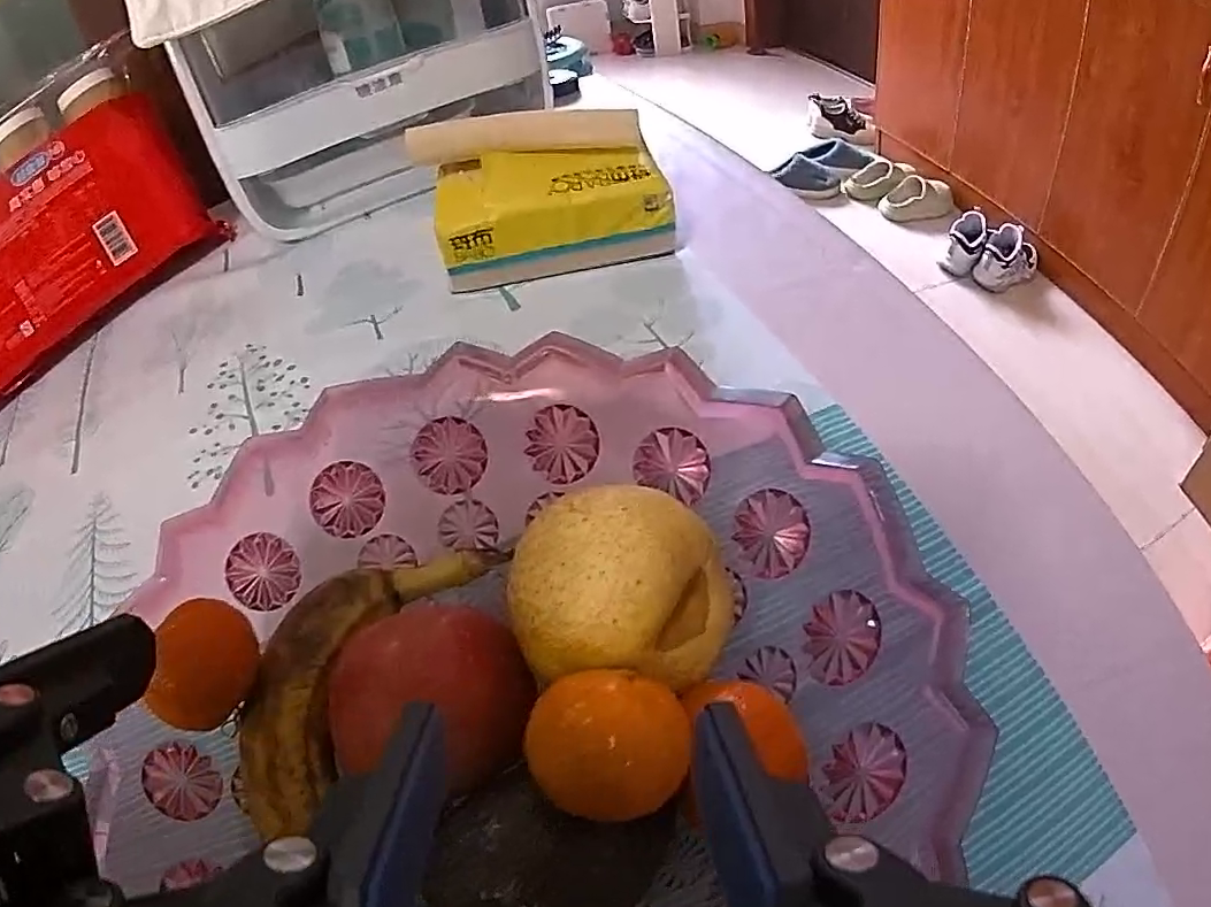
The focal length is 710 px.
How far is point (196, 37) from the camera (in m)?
0.318
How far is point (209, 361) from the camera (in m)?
0.405
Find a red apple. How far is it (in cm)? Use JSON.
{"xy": [446, 655], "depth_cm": 19.2}
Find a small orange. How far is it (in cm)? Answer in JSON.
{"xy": [606, 738], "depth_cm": 15.8}
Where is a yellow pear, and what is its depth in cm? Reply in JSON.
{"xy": [619, 577], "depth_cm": 18.2}
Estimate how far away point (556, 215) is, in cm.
35.8
